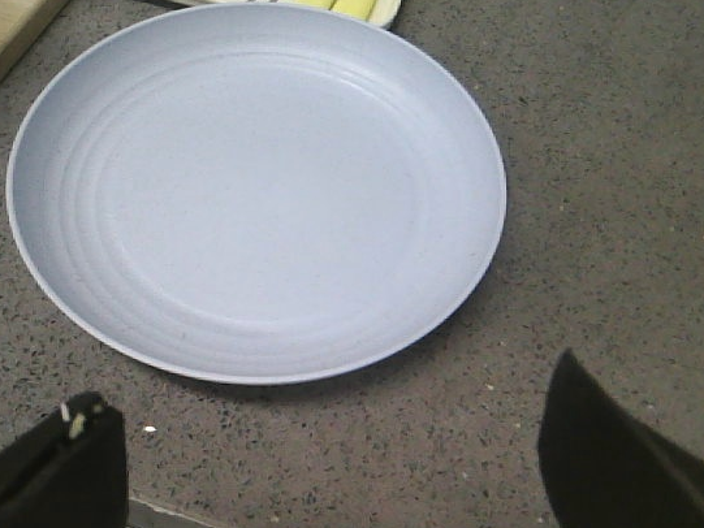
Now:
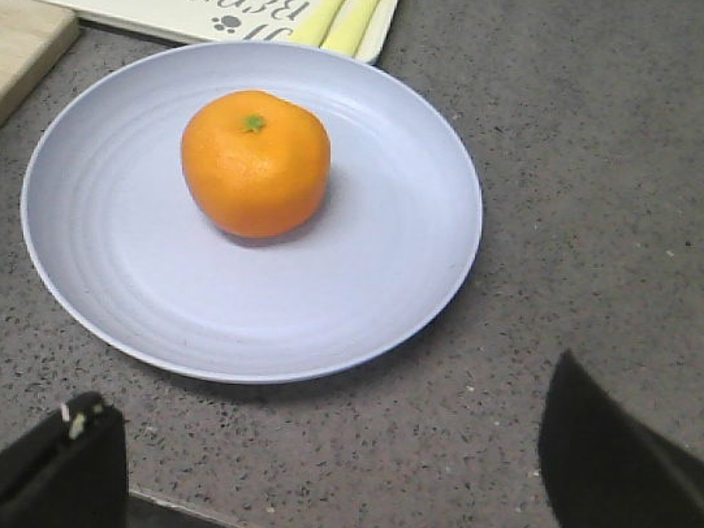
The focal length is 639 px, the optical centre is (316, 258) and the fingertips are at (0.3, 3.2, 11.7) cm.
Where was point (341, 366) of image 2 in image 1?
[352, 366]
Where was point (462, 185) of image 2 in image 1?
[484, 164]
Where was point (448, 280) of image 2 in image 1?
[468, 269]
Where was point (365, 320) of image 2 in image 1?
[377, 313]
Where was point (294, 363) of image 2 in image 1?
[301, 360]
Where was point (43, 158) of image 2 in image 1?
[31, 131]
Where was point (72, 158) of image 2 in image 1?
[62, 131]
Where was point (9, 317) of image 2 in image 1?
out of view
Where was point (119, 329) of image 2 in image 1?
[112, 322]
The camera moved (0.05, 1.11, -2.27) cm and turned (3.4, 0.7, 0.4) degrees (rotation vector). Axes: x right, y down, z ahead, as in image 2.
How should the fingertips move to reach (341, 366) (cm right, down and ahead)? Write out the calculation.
Same point in image 1: (352, 366)
Lens distortion: small
Without the rotation = (352, 366) rotated by (-3.4, -0.7, -0.4) degrees = (345, 405)
Shift in y = 405 - 366 = 39 px
Pixels from centre = 405 - 258 = 147 px
Depth = (focal length × move down - pixels from centre × move ahead) / shift = (639 × 1.11 - 147 × (-2.27)) / 39 = (709.29 - (-333.69)) / 39 = 1042.98 / 39 = 26.7 cm
Right of the camera = (x - centre x) × depth / focal length = (341 - 316) × 26.7 / 639 = 1.0 cm
Down from the camera = (y - centre y) × depth / focal length = (366 - 258) × 26.7 / 639 = 4.5 cm
Offset = (right, down, depth) - fingertips = (1.0, 4.5, 26.7) - (0.3, 3.2, 11.7) = (0.7, 1.3, 15.0) cm
Between the fingers? no
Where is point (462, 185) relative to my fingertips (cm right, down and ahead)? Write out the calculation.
Same point in image 1: (484, 164)
Lens distortion: small
Without the rotation = (484, 164) rotated by (-3.4, -0.7, -0.4) degrees = (474, 202)
Shift in y = 202 - 185 = 17 px
Pixels from centre = 202 - 258 = -56 px
Depth = (focal length × move down - pixels from centre × move ahead) / shift = (639 × 1.11 - (-56) × (-2.27)) / 17 = (709.29 - 127.12) / 17 = 582.17 / 17 = 34.2 cm
Right of the camera = (x - centre x) × depth / focal length = (462 - 316) × 34.2 / 639 = 7.8 cm
Down from the camera = (y - centre y) × depth / focal length = (185 - 258) × 34.2 / 639 = -3.9 cm
Offset = (right, down, depth) - fingertips = (7.8, -3.9, 34.2) - (0.3, 3.2, 11.7) = (7.5, -7.1, 22.5) cm
Between the fingers? no
